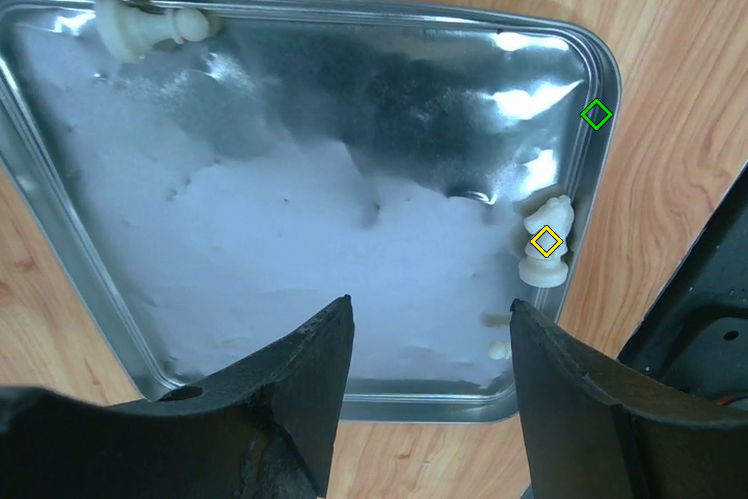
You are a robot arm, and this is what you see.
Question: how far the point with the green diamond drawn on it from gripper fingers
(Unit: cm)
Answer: approximately 8.0 centimeters

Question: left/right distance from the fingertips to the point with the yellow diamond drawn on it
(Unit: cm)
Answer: 4.1 centimeters right

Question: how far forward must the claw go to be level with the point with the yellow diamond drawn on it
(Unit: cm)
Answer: approximately 2.4 centimeters

